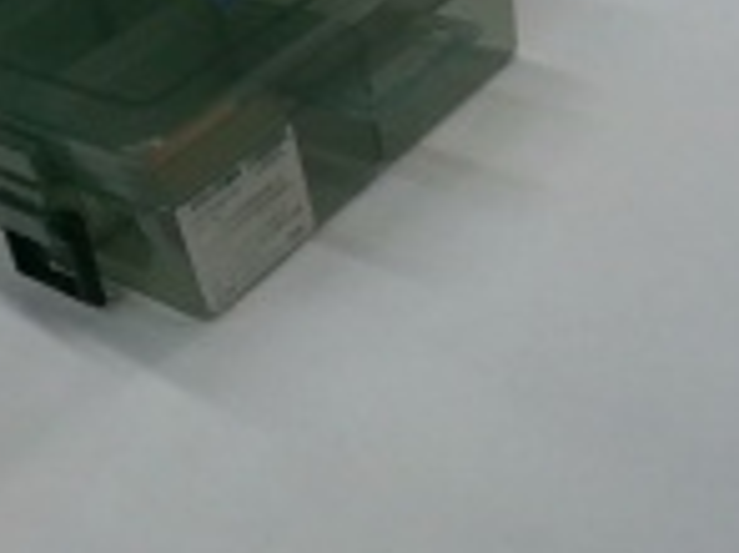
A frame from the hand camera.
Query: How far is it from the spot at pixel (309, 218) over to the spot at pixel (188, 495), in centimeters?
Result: 7.6 centimeters
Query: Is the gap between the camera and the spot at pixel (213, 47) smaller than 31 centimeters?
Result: Yes
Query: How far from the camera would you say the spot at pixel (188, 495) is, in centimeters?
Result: 20.0 centimeters
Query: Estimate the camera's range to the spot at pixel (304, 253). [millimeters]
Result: 252 millimeters
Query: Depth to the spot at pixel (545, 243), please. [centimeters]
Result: 24.0 centimeters
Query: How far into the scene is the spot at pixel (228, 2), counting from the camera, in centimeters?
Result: 26.3 centimeters
